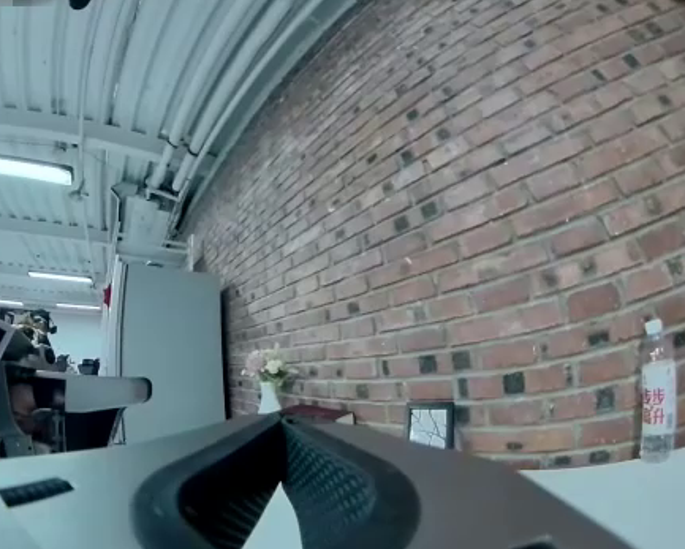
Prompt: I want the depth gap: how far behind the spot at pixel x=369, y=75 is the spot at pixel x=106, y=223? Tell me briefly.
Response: It's 1.45 m farther away.

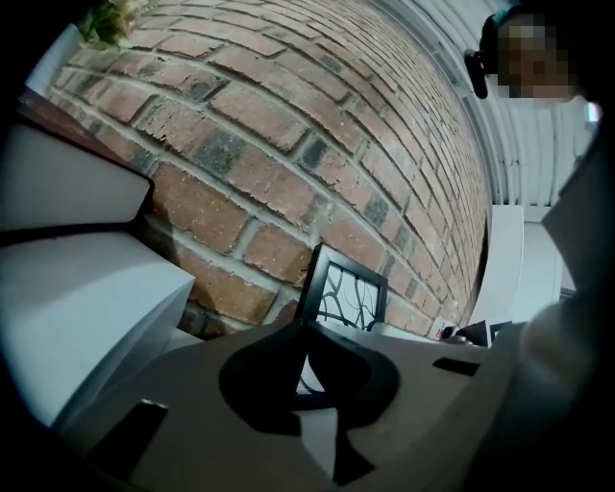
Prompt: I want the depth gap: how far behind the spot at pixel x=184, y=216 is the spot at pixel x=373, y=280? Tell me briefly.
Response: It's 0.06 m farther away.

